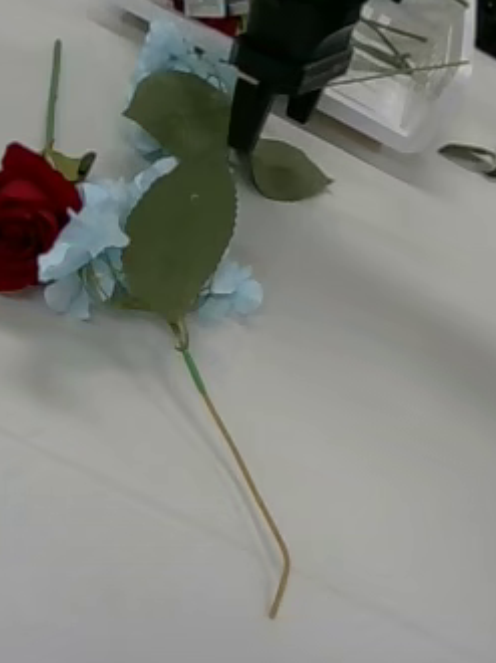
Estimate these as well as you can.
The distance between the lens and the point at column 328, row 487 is 52.3 cm.
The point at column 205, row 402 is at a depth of 52.7 cm.
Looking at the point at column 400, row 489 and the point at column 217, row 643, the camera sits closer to the point at column 217, row 643.
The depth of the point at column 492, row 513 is 56.3 cm.
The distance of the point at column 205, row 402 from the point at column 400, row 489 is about 14.5 cm.
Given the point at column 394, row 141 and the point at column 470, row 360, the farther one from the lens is the point at column 394, row 141.
